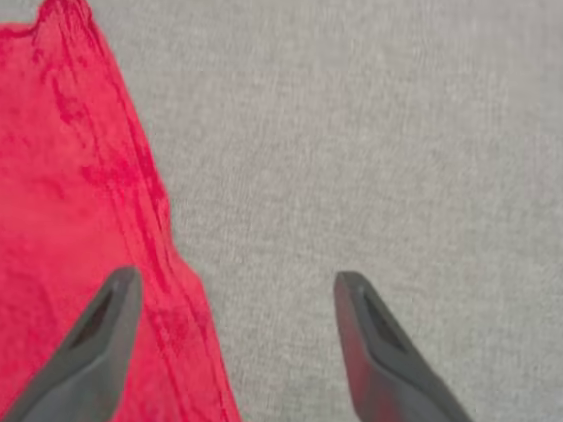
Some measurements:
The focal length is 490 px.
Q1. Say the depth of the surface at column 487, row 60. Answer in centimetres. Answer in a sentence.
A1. It's 28.0 cm away.

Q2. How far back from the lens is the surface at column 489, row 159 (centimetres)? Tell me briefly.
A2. Maybe 25.1 cm.

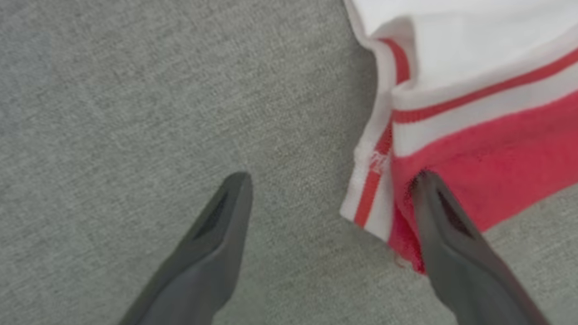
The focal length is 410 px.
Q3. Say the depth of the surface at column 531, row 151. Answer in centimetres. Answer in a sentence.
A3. It's 12.6 cm away.

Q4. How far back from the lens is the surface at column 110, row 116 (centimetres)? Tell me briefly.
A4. Maybe 12.5 cm.

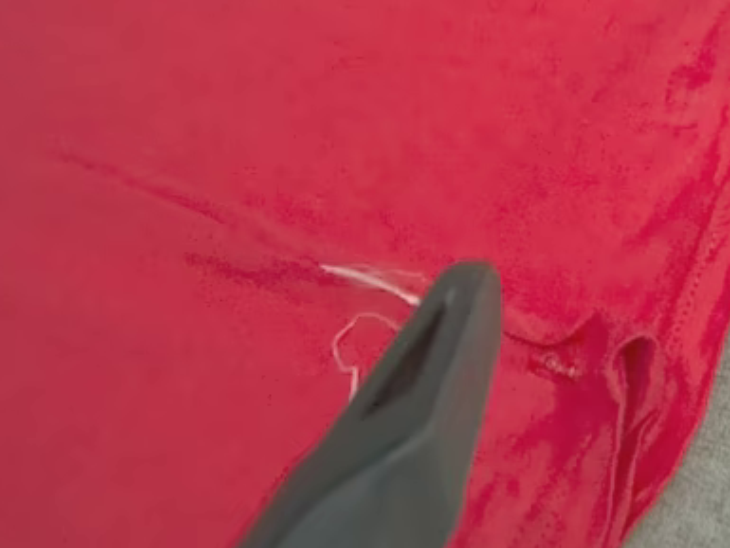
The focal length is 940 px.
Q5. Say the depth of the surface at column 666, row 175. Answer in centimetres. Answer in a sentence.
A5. It's 22.2 cm away.

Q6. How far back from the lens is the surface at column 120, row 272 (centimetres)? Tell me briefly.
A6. Maybe 25.7 cm.

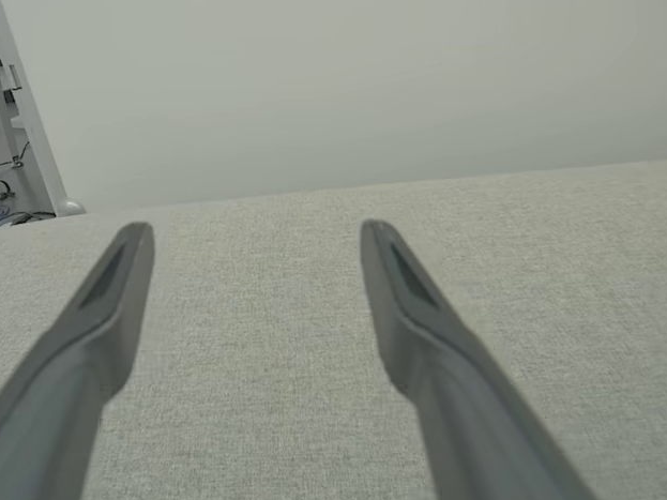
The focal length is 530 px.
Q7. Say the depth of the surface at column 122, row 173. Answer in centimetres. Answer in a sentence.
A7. It's 72.2 cm away.

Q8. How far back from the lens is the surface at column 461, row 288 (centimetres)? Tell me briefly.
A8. Maybe 34.1 cm.

